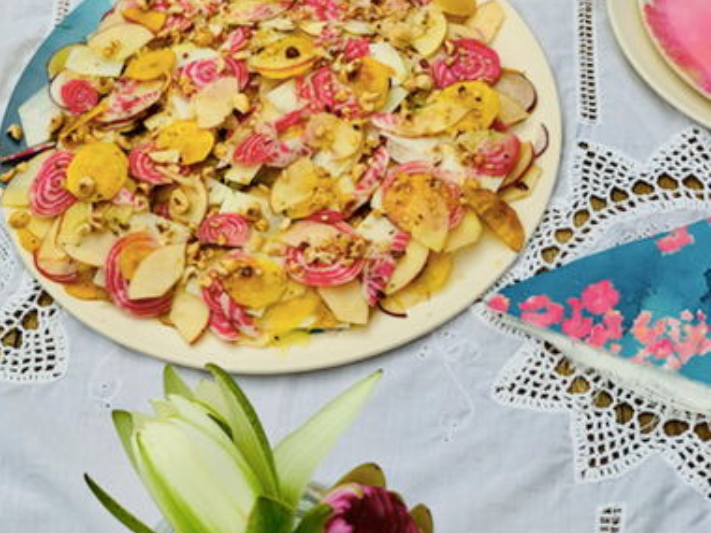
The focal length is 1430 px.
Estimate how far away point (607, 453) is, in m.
0.85
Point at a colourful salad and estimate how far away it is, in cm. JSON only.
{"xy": [274, 143], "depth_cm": 91.1}
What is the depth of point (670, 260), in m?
0.88
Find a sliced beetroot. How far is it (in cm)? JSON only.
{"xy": [122, 285], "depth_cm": 89.1}
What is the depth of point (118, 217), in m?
0.91
